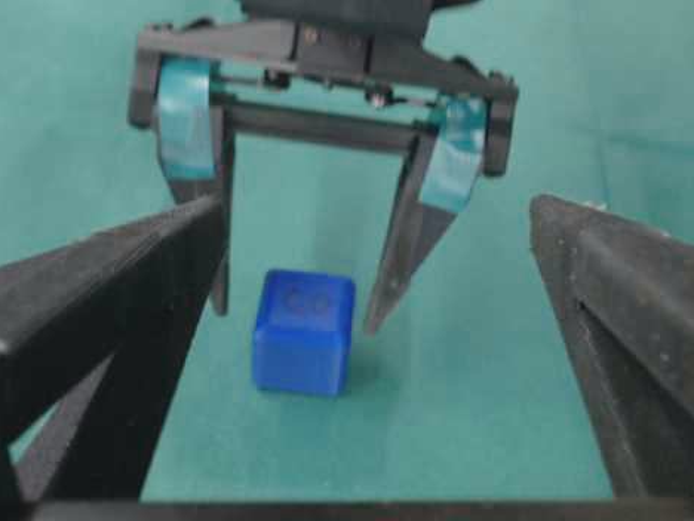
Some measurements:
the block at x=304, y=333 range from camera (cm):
39
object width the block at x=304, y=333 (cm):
4
